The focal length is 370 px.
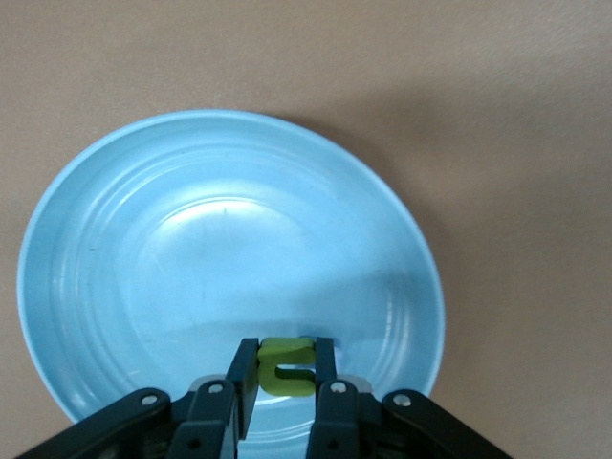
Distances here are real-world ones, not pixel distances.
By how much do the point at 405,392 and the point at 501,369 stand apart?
0.370ft

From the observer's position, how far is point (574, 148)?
0.537ft

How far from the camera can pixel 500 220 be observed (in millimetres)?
174

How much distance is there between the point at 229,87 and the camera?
0.548ft

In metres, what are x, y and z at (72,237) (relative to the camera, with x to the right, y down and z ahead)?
(-0.114, 0.002, 0.177)

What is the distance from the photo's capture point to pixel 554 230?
0.174 metres

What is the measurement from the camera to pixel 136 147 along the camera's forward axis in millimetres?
160

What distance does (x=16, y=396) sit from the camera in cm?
22.2

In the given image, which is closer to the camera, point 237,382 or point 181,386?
point 237,382

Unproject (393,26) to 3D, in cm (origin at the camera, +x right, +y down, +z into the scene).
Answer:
(3.6, -8.8, 15.6)

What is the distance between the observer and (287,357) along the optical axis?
5.65 inches

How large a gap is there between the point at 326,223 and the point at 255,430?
4.88 inches

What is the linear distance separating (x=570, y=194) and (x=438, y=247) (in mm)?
63

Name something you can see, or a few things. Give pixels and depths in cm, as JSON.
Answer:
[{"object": "blue plate", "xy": [191, 240], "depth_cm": 18.2}, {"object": "small green letter", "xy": [287, 360], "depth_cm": 14.3}]

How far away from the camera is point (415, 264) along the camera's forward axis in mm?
161

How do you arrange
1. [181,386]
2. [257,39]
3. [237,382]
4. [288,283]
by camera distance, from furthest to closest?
[181,386], [288,283], [257,39], [237,382]

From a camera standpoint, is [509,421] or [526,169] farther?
[509,421]

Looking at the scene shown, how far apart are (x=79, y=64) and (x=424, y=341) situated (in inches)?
8.00
